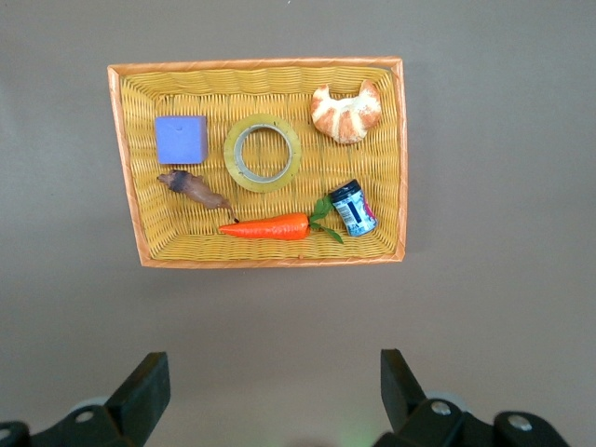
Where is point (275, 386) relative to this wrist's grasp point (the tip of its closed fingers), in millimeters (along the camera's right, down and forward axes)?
(-34, 232, 483)

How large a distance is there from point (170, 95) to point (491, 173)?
50.9cm

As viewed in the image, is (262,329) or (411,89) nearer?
(411,89)

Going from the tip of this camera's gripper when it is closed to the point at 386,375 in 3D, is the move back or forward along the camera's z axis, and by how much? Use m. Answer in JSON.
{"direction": "back", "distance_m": 0.023}

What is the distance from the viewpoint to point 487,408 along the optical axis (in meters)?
0.657

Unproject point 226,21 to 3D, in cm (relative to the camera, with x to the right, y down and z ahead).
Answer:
(-10.7, -29.8, 52.4)

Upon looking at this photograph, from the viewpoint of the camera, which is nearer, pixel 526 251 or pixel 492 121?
pixel 492 121

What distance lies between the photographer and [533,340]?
0.628 metres

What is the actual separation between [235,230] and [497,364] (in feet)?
1.706

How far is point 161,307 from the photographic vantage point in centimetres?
61.4

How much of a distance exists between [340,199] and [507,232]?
290mm

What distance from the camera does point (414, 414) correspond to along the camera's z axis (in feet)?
0.344

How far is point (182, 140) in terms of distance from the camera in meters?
0.494

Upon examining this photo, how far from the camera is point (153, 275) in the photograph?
0.603 meters

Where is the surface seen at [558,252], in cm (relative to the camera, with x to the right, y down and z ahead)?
(43.1, 4.7, 59.5)

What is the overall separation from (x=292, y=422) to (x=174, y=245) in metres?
0.393

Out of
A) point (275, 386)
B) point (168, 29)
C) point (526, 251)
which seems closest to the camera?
point (168, 29)

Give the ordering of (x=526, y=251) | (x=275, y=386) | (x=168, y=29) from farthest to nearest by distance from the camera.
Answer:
(x=275, y=386) → (x=526, y=251) → (x=168, y=29)

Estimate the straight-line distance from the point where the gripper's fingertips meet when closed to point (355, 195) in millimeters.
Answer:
392

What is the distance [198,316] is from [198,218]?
17.2 cm

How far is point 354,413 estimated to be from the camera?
65.9 centimetres

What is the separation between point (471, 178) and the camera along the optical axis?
0.570 m

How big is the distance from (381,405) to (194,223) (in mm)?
467

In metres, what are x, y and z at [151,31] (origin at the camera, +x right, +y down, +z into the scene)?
(-0.219, -0.286, 0.527)

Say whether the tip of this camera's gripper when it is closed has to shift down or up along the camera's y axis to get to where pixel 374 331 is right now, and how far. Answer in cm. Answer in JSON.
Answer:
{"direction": "down", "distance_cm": 12.6}

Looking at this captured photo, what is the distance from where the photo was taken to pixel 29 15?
0.523 m

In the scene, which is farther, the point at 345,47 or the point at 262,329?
the point at 262,329
